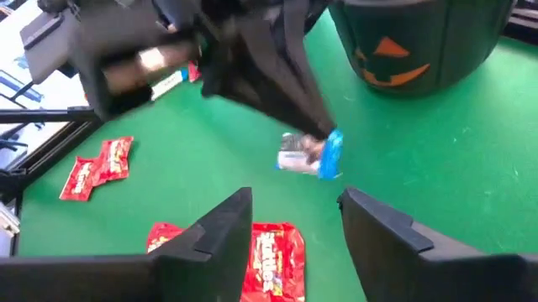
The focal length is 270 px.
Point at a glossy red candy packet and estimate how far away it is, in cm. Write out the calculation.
Pixel: (82, 179)
Edges: (73, 200), (91, 159)
Size in pixels = √((91 − 73)² + (200 − 159)²) = 45 px
Real size ≈ 7.5 cm
Depth = focal length × real size ÷ size in pixels = 270 × 7.5 ÷ 45 = 45.0 cm
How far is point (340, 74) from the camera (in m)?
0.377
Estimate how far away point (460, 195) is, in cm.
24.4
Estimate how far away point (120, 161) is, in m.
0.452
